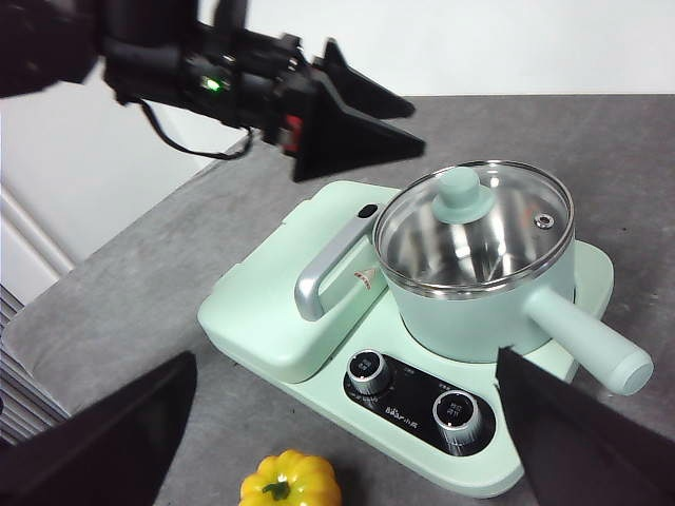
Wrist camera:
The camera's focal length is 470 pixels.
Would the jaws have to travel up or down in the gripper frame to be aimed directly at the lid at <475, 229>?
Down.

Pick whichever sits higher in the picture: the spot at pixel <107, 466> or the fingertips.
The fingertips.

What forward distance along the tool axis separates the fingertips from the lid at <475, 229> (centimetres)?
24.0 cm.

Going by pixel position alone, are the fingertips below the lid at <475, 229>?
Yes.

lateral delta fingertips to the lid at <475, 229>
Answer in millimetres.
Right: 98 mm.

